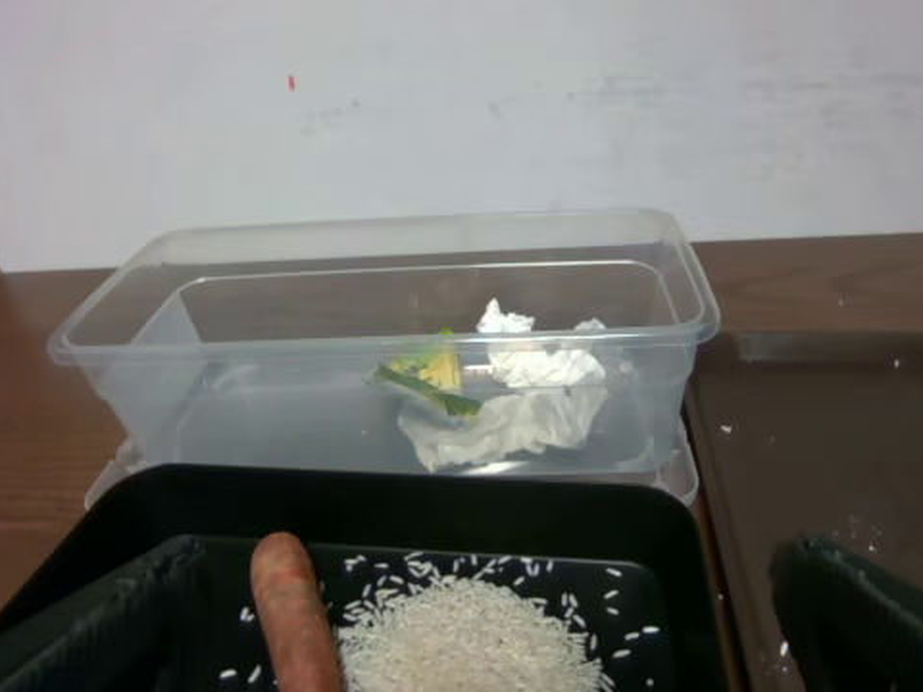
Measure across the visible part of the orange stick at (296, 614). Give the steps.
Actual size ≈ 2.5 cm
Edges: (261, 624), (323, 607)
Apparent size = √((323 - 261)² + (624 - 607)²) = 64 px
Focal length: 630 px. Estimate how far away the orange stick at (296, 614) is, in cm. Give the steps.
Distance from the camera = focal length × actual size / apparent size = 630 × 2.5 / 64 = 24.6 cm
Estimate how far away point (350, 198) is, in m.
0.60
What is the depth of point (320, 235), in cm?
38.6
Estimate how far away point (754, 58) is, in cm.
52.8
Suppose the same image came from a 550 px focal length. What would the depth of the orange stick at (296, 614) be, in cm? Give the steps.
Distance from the camera = focal length × actual size / apparent size = 550 × 2.5 / 64 = 21.5 cm
